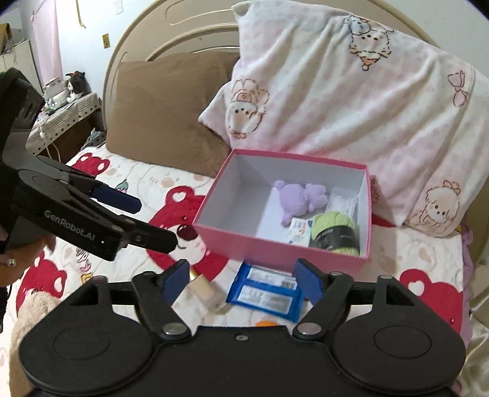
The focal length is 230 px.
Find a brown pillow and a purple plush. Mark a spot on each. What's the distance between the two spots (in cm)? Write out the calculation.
Brown pillow: at (162, 97), depth ≈ 56.2 cm
Purple plush: at (298, 200), depth ≈ 45.0 cm
Gap across the image ≈ 45.6 cm
Depth gap = 56.2 - 45.0 = 11.2 cm
Straight-line distance = √(gap across the image² + depth gap²) = √(45.6² + 11.2²) = 47.0 cm
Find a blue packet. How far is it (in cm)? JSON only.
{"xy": [260, 288], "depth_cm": 37.1}
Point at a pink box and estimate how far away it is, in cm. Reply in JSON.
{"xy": [238, 216], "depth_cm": 49.3}
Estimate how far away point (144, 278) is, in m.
0.09
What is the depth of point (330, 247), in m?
0.34
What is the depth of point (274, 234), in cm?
45.0
